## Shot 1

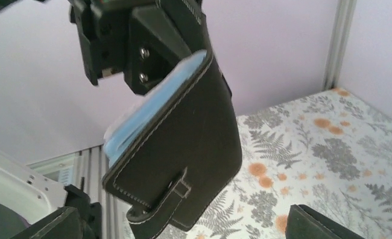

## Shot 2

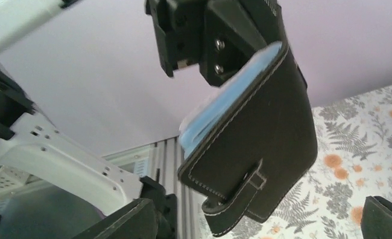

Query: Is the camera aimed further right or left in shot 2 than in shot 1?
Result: left
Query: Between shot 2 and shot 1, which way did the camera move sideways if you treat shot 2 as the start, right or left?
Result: right
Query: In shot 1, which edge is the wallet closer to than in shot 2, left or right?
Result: left
